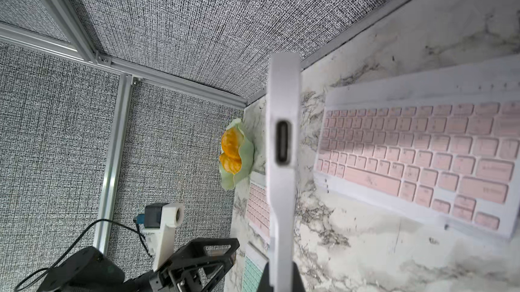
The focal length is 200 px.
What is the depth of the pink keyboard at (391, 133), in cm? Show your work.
True span ~ 25.3 cm
Edge pixels: (324, 115), (514, 166)
Span in the image = sqrt((514 - 324)**2 + (166 - 115)**2) = 197 px
Depth = focal length * true span / span in the image = 200 * 25.3 / 197 = 25.7 cm
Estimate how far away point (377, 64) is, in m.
0.301
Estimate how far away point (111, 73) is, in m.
0.645
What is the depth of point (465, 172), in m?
0.196
